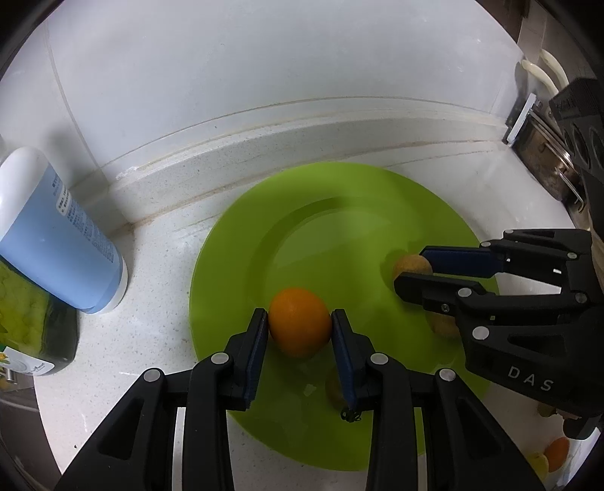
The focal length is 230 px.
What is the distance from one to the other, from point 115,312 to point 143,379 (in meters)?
0.114

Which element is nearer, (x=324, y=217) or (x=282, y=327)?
(x=282, y=327)

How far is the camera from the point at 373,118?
19.9cm

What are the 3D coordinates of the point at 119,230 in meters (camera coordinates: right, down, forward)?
(-0.168, -0.025, 0.168)

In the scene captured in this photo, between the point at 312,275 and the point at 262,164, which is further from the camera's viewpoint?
the point at 262,164

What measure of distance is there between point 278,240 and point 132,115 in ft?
0.486

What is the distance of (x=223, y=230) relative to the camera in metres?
0.149

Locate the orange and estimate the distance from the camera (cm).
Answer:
(300, 321), 10.5 cm

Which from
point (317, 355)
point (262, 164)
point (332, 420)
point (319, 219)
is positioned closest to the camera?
point (332, 420)

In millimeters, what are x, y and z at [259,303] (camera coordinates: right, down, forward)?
(-24, 28, 138)

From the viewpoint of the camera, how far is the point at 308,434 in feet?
0.308

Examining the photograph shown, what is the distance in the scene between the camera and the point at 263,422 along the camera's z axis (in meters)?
0.095

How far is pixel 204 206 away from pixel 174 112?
8.6 centimetres

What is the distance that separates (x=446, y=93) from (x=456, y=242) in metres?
0.228

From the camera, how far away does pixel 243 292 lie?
0.136 metres

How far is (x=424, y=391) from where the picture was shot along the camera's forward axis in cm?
6.2

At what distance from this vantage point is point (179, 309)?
0.141 meters

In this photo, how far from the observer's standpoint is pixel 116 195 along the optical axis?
14.4 centimetres
